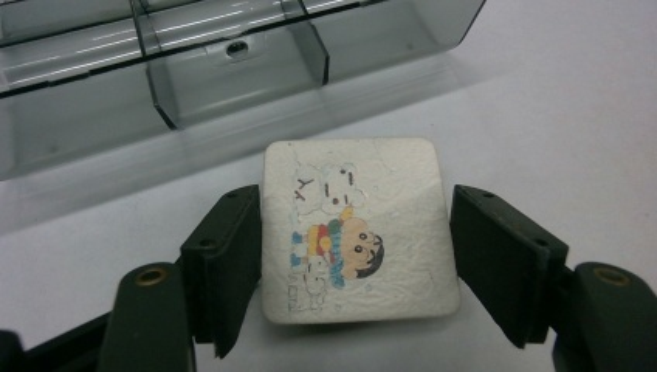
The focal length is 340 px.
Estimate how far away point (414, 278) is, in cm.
8.9
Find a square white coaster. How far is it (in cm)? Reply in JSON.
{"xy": [358, 253], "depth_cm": 9.1}
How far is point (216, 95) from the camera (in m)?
0.12
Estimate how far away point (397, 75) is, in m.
0.15
